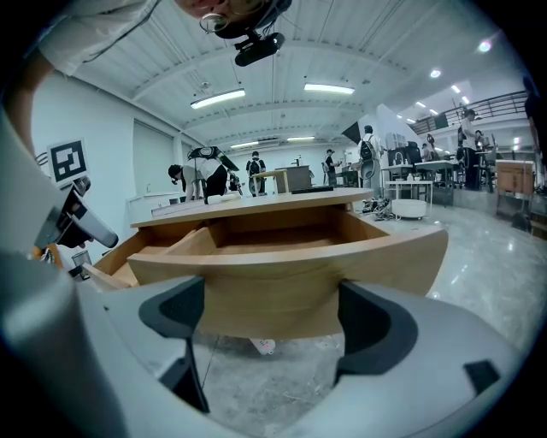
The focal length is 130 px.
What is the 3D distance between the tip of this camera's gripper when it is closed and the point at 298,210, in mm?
285

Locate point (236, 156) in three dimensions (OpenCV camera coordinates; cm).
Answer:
(-147.8, -250.1, 505.5)

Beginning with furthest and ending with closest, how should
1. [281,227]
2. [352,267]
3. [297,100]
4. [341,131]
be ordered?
[341,131] > [297,100] > [281,227] > [352,267]

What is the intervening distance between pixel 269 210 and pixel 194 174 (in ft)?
5.469

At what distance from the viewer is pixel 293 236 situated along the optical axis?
1.095 feet

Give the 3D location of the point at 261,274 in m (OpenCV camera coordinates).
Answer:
(-0.007, 0.040, 0.084)

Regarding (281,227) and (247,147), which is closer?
(281,227)

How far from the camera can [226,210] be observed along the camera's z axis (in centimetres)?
27.0

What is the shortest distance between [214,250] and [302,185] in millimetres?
1549

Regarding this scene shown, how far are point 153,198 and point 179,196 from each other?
76.9 cm

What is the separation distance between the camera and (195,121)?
2.987 m

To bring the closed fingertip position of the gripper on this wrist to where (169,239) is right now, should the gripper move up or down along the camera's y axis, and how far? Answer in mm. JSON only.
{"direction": "down", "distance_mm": 37}

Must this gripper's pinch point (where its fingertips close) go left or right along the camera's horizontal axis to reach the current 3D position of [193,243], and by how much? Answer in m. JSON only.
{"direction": "left", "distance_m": 0.155}

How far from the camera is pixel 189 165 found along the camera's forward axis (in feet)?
4.754

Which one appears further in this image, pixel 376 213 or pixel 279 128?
pixel 279 128

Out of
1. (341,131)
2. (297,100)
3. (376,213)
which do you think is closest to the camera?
(376,213)

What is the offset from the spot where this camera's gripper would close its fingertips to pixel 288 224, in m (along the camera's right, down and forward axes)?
(0.057, -0.027, 0.279)

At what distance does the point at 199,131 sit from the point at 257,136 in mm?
2170

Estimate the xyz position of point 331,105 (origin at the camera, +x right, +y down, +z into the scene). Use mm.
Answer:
(1707, -3160, 2855)

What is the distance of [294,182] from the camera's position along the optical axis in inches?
65.90

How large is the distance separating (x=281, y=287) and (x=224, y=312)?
2.33 inches

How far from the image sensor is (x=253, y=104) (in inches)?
112.96

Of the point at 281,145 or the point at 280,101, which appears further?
the point at 281,145

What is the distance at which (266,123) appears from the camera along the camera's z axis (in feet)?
13.286

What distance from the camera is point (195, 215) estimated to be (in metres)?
0.282

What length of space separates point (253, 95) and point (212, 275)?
3.837 m

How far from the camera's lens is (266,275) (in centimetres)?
8.4
